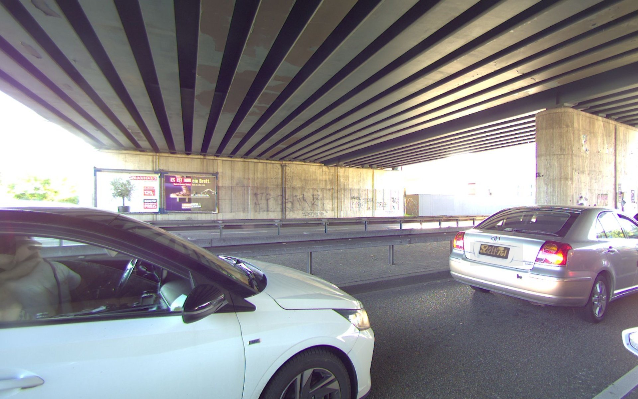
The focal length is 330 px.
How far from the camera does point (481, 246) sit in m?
4.54

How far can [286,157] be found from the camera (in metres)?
28.3

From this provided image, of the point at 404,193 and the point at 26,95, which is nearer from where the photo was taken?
the point at 26,95

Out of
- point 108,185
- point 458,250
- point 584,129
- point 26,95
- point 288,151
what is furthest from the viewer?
point 288,151

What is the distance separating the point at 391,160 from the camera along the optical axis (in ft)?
104

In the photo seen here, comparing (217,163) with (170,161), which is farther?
(217,163)

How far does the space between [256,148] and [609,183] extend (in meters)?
19.9

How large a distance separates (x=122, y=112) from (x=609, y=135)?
69.1ft

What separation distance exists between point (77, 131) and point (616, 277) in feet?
73.1

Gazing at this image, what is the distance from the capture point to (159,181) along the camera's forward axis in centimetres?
2286

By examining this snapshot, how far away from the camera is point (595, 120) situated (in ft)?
43.9

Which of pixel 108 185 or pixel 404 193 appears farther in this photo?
pixel 404 193

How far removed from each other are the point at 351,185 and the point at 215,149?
12.8 meters

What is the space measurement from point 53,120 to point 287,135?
11.3 metres

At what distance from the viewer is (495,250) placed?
14.1 ft

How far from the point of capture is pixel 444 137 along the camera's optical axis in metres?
20.0

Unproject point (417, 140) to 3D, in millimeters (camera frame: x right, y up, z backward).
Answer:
(6378, 3922, -21779)

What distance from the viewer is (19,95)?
38.4ft

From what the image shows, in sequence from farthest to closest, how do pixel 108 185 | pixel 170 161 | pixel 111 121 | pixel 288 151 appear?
pixel 288 151, pixel 170 161, pixel 108 185, pixel 111 121

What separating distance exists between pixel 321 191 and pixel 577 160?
1962 centimetres

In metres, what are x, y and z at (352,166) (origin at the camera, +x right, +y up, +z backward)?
(2.98, 3.29, -31.28)

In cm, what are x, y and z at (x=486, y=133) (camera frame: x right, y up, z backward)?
(969, 384, -1916)

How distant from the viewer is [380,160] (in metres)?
31.4
